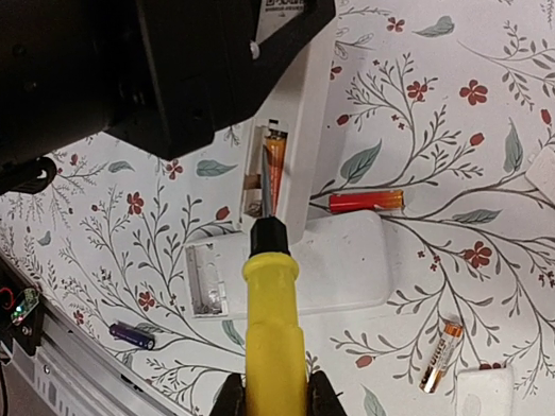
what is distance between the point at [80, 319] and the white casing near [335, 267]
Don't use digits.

Two hundred forty-five millimetres

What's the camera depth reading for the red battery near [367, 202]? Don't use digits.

Two hundred one millimetres

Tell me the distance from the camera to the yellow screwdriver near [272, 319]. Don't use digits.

Ninety-eight millimetres

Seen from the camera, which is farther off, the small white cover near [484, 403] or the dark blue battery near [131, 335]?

The dark blue battery

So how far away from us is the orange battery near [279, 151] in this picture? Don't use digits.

One hundred sixty-three millimetres

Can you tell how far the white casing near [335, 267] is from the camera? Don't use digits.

One hundred ninety-five millimetres

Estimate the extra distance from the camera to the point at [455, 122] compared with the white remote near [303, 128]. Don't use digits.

Thirty-five millimetres

